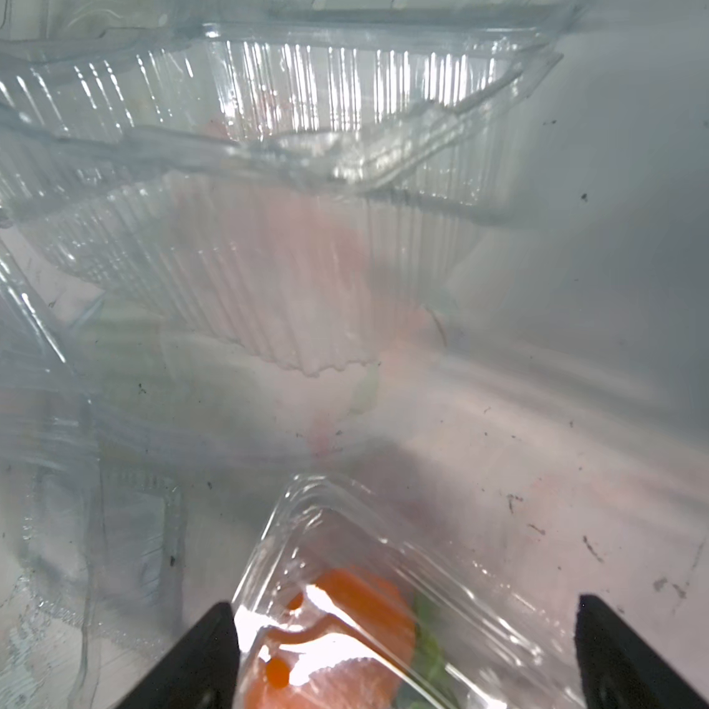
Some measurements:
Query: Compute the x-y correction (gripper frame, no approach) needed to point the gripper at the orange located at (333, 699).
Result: Go 2.9 cm left and 12.1 cm down.
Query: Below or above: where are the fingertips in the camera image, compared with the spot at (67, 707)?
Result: The fingertips appear above the spot at (67, 707) in the camera image.
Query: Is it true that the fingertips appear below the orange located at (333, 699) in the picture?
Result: No.
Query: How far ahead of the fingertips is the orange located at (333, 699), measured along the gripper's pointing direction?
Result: 4.8 cm ahead.
